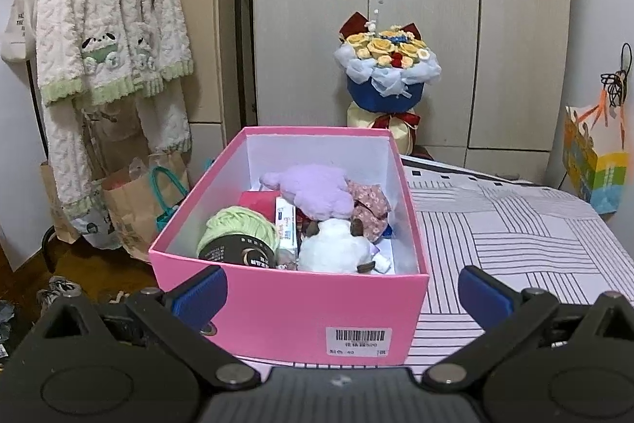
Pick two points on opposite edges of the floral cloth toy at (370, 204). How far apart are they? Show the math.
True size ≈ 6.8 cm
Opposite edges: (366, 184), (377, 240)
Apparent size = √((377 - 366)² + (240 - 184)²) = 57 px
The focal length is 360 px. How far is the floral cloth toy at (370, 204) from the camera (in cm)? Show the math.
Depth = focal length · true size / apparent size = 360 · 6.8 / 57 = 42.9 cm
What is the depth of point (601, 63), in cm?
83.5
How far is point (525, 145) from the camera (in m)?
1.165
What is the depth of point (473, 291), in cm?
11.6
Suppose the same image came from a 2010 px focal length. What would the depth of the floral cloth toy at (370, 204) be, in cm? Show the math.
Depth = focal length · true size / apparent size = 2010 · 6.8 / 57 = 239.8 cm
